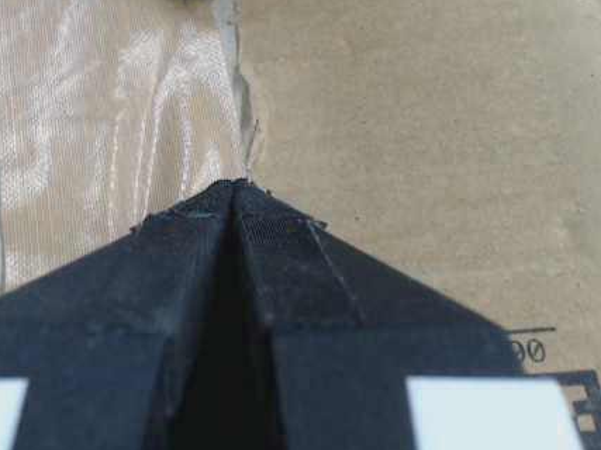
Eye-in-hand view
the tape near (110, 108) depth (from camera): 150 mm
dist the tape near (110, 108) to the spot at (110, 408): 92 mm
farther of the spot at (445, 279) and the spot at (470, 408): The spot at (445, 279)
